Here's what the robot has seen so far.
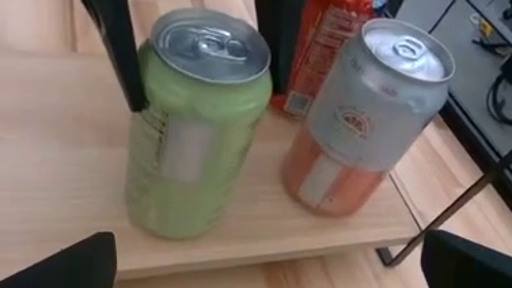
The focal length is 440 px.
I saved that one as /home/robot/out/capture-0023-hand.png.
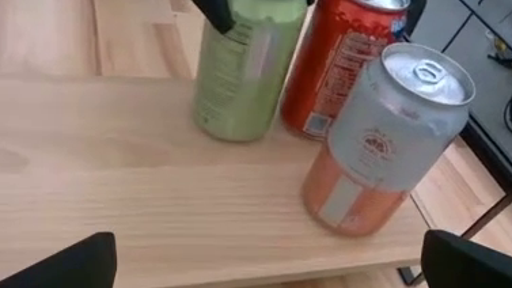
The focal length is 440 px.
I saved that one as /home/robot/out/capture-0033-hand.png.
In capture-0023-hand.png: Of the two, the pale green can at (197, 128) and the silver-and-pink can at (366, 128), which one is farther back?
The silver-and-pink can.
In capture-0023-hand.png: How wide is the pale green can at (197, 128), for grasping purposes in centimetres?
6.1 cm.
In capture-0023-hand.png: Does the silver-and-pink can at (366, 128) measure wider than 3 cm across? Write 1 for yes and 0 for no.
1
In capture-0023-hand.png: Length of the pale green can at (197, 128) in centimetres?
13.3 cm.
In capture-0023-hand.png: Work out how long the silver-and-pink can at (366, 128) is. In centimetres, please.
13.3 cm.
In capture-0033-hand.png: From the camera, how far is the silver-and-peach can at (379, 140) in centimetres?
25.1 cm.
